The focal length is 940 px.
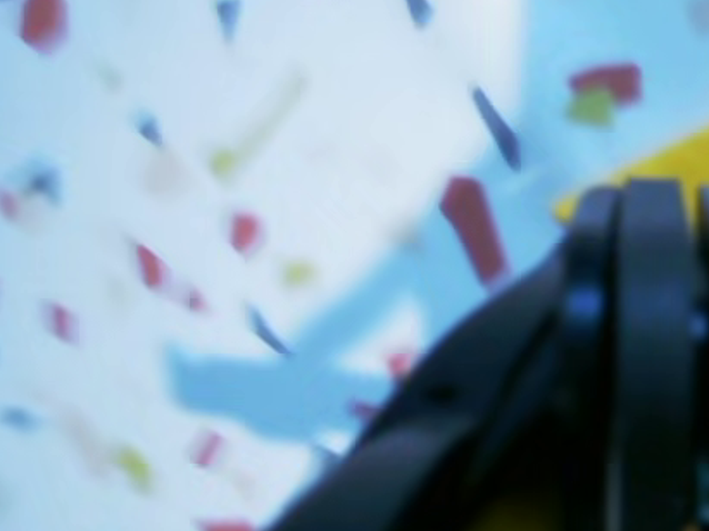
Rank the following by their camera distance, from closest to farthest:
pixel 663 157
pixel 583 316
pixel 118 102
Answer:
1. pixel 583 316
2. pixel 663 157
3. pixel 118 102

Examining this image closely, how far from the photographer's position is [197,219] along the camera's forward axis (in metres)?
0.202

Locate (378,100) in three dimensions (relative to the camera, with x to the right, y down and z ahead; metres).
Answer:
(0.005, -0.029, 0.177)

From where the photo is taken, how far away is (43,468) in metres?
0.233

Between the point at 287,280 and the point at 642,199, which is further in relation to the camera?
the point at 287,280

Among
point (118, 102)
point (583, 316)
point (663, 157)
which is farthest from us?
point (118, 102)

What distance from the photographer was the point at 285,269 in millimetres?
192

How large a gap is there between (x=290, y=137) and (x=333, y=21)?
0.023m

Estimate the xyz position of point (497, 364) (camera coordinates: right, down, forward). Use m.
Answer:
(0.014, 0.010, 0.092)

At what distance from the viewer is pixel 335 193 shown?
184 mm

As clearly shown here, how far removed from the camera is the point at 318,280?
189 mm

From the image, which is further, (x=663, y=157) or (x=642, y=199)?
(x=663, y=157)

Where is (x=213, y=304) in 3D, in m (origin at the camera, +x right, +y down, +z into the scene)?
(-0.026, 0.008, 0.203)

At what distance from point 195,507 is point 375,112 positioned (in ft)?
0.304

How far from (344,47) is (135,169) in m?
0.053

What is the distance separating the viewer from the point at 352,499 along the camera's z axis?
3.03 inches

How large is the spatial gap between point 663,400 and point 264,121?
11.8 cm

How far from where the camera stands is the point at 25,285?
228 mm

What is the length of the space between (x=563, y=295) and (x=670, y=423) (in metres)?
0.017

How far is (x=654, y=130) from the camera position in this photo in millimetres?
148

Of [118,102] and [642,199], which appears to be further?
[118,102]

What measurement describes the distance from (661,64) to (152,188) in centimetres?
10.6

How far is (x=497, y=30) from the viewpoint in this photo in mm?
162
